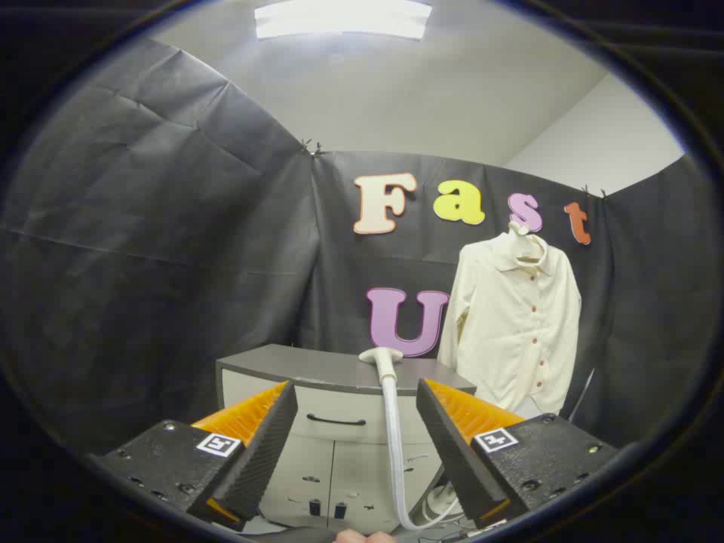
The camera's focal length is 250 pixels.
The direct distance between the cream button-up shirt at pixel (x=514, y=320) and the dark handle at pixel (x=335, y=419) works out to 50.6 centimetres.
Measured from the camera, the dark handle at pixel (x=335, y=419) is 37.3 centimetres away.
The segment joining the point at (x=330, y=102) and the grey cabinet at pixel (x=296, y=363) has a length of 241.3 centimetres.
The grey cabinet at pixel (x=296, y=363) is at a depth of 49.8 centimetres.
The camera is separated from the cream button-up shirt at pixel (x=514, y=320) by 54.3 centimetres.
